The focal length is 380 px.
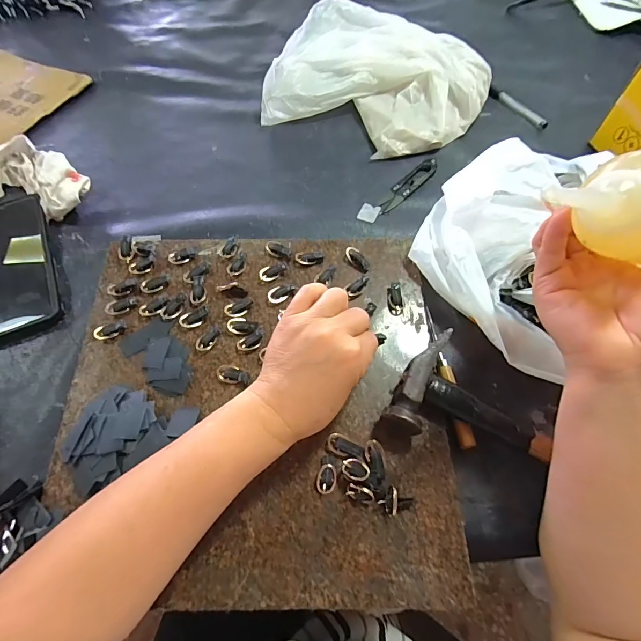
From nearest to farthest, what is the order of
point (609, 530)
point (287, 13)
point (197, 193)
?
point (609, 530), point (197, 193), point (287, 13)

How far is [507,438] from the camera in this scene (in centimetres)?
28.5

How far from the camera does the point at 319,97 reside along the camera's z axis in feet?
1.561

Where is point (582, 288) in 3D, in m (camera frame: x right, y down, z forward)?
(0.160, -0.019, 0.240)

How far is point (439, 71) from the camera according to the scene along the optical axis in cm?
47.0

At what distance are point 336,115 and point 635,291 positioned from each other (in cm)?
41.4

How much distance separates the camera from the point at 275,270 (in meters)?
0.345

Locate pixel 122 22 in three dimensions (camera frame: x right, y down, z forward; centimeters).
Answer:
(-32.7, -48.7, 61.7)

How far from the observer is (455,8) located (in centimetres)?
65.0

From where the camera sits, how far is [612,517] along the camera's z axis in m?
0.221

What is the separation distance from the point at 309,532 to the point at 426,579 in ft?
0.264

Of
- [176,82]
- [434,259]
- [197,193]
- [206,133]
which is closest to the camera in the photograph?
[434,259]

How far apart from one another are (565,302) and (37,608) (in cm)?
31.8

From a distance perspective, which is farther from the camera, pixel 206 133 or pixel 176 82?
pixel 176 82

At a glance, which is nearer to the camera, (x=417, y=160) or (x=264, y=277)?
(x=264, y=277)

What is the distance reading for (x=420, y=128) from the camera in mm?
457

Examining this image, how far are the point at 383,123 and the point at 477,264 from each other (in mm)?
230

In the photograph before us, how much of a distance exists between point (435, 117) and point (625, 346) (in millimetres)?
367

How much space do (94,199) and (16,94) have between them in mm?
244

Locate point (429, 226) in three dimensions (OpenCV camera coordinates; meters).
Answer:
(0.100, -0.086, 0.356)

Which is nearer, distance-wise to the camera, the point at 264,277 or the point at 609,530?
the point at 609,530

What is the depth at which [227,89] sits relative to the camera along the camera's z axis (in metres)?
0.534

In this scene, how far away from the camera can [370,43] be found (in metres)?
0.498
